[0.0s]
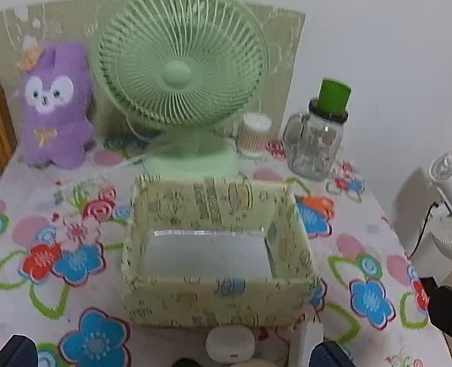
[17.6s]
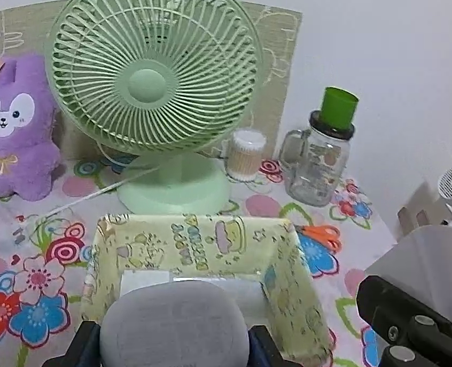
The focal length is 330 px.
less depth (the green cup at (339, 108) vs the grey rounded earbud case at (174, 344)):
the grey rounded earbud case
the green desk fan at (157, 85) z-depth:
11.4 inches
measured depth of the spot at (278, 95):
22.4 inches
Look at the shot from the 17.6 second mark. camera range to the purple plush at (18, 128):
15.6 inches
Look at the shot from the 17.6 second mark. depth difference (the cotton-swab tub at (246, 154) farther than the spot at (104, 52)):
10.3 inches
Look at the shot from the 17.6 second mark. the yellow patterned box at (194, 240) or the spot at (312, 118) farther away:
the spot at (312, 118)
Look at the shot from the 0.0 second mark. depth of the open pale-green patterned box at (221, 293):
11.6 inches
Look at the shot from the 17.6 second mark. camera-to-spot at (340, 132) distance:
18.0 inches
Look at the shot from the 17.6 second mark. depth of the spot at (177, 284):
4.4 inches
